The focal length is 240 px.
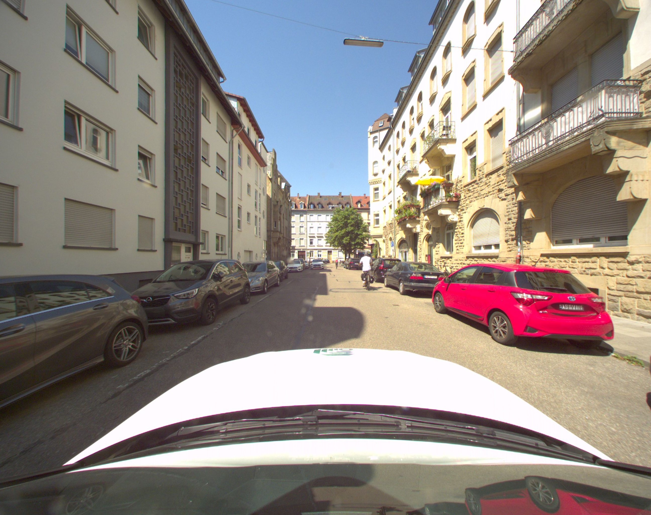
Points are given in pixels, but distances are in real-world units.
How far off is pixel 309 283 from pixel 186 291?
9.72m

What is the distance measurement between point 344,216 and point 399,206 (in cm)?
2167

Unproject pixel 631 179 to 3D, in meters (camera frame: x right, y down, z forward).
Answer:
(7.00, -1.74, 5.65)

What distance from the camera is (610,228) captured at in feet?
21.5

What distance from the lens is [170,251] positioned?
1149 centimetres

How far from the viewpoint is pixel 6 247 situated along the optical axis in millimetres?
5695

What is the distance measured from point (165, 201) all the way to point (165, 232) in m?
1.45

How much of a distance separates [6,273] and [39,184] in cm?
236

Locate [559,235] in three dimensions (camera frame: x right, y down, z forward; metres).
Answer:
(7.53, -0.67, 8.00)

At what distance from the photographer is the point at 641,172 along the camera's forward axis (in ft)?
18.6

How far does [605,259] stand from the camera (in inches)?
254

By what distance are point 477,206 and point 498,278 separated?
866 cm

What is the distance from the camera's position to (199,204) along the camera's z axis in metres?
14.0

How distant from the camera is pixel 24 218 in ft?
19.8

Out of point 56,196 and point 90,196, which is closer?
point 56,196

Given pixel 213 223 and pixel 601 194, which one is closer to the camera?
pixel 601 194

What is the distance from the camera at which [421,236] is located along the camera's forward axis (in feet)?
62.4

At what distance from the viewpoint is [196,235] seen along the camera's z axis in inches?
545

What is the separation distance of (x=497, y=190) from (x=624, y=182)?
501cm

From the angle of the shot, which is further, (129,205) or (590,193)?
(129,205)

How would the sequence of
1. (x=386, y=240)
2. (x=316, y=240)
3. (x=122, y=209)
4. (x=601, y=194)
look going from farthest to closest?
(x=316, y=240)
(x=386, y=240)
(x=122, y=209)
(x=601, y=194)

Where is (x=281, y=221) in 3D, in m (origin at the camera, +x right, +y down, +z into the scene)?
(-7.45, -5.24, 37.42)

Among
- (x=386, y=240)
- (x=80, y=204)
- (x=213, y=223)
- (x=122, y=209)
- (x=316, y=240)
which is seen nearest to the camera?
(x=80, y=204)
